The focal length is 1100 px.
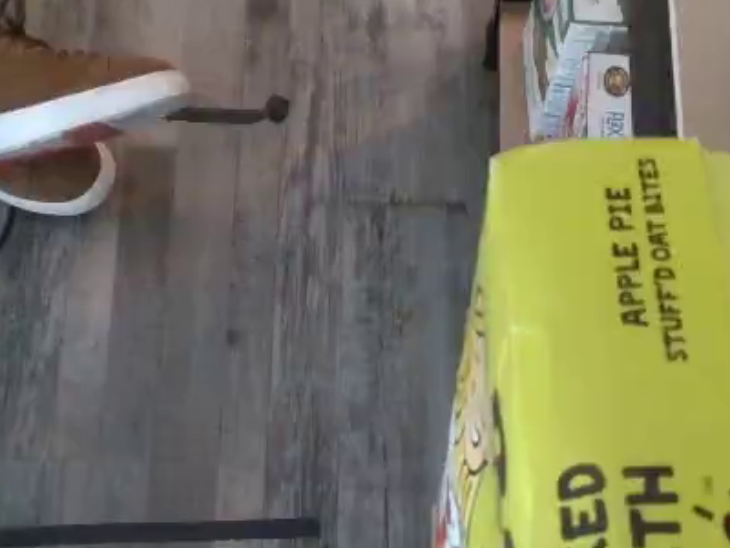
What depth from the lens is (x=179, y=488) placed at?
1.07m

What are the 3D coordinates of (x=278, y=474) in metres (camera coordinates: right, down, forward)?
(-0.086, 0.197, 1.076)

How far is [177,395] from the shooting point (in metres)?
1.11

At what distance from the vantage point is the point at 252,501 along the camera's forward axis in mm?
1065

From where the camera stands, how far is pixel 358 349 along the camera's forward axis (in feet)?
3.71

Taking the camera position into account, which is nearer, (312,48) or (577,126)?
(577,126)

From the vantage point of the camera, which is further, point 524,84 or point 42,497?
point 524,84

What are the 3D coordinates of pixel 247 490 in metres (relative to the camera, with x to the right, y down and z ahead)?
(-0.116, 0.212, 1.070)

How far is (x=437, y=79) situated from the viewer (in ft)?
4.16

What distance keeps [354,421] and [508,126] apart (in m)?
0.34

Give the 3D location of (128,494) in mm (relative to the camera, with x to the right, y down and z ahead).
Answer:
(-230, 214, 1071)

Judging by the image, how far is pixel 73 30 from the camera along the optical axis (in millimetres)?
1304

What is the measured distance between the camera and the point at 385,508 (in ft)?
3.48

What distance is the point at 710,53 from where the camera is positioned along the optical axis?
0.40 metres

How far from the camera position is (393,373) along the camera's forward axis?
111.8cm

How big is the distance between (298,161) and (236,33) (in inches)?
7.23

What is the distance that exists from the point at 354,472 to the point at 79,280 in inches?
14.05

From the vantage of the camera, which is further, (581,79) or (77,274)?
(77,274)

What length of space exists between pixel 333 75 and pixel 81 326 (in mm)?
398

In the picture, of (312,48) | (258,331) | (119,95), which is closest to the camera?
(119,95)

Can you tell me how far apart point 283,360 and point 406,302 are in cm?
14.2

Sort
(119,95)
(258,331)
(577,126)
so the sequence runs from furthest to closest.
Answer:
(258,331)
(119,95)
(577,126)

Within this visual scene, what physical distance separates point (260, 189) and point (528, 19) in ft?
1.10
